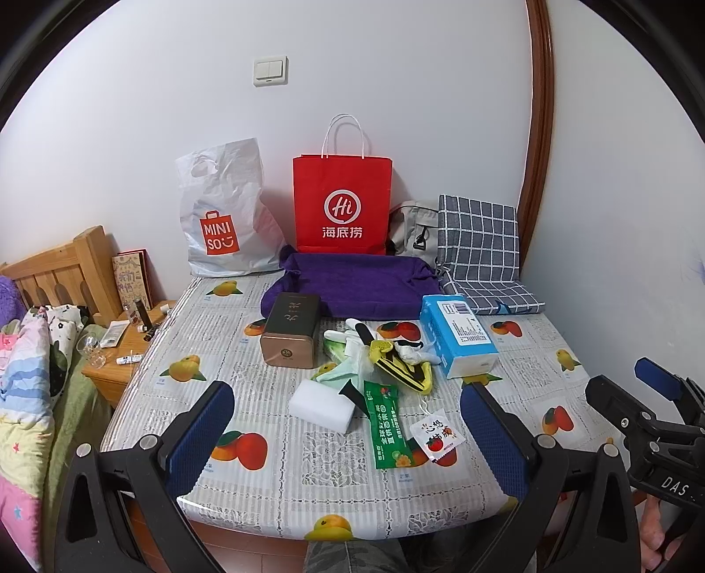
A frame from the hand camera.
Question: Ignore everything else; how wide is the brown tin box at (291, 331)? Say it as you would aloud.
Answer: eighty-one millimetres

Question: Please estimate how far the fruit-print table at (273, 459) lies from the brown tin box at (291, 331). Say it as you would aloud.
Answer: one hundred eighty-five millimetres

Question: how far apart the wooden bedside stand at (119, 348) and the blue tissue pack at (458, 333)
Say it as you would aloud.
Answer: nine hundred seven millimetres

Question: Who's farther from the camera here, the green packet at (388, 423) or the red paper bag at (342, 205)?
Answer: the red paper bag

Question: Can you estimate how far the yellow-and-black sock at (403, 368) is from the purple fabric tray at (357, 287)? Say it as you would aloud.
Answer: two hundred seventy-six millimetres

